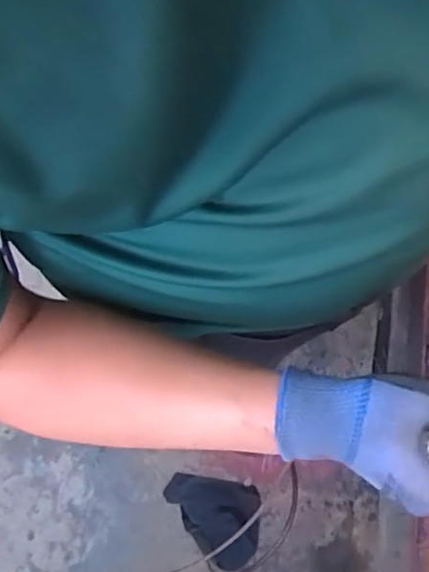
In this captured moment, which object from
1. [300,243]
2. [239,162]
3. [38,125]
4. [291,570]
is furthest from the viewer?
[291,570]

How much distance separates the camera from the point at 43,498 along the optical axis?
1514 mm

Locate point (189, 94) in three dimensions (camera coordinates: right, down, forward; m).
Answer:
(-0.010, -0.080, 0.262)

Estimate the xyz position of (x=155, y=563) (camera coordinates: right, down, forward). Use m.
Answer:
(-0.154, 0.709, 1.449)

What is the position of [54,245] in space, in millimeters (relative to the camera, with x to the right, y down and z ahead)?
(-100, -24, 385)

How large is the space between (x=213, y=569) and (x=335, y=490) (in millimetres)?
369

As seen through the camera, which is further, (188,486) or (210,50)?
(188,486)

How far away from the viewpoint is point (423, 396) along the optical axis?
341 mm

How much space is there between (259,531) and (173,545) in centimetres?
24.4

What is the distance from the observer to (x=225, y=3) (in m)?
0.25

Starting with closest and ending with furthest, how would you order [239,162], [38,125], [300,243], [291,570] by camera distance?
[38,125]
[239,162]
[300,243]
[291,570]

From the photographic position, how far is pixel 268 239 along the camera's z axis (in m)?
0.38

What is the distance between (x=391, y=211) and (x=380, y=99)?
0.267 ft

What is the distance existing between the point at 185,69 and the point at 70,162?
0.06 m

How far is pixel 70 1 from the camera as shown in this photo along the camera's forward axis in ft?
0.72

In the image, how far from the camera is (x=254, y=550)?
1.41 m

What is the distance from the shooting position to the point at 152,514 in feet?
5.01

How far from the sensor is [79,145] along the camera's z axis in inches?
10.08

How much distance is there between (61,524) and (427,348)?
1.03 metres

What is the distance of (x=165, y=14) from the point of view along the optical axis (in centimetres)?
23.3

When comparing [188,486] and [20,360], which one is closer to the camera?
[20,360]

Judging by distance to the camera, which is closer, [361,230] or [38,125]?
[38,125]

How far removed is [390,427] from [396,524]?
92.5 cm
